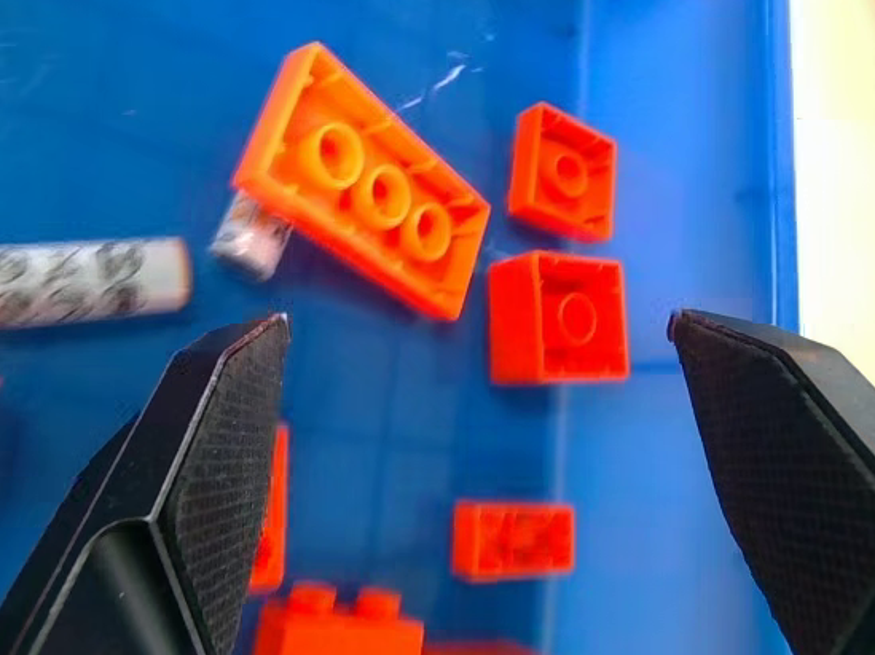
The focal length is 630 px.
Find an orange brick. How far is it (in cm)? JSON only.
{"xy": [311, 639], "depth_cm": 12.1}
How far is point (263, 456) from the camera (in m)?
0.09
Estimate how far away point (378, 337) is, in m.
0.16
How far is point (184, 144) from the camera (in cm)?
14.0
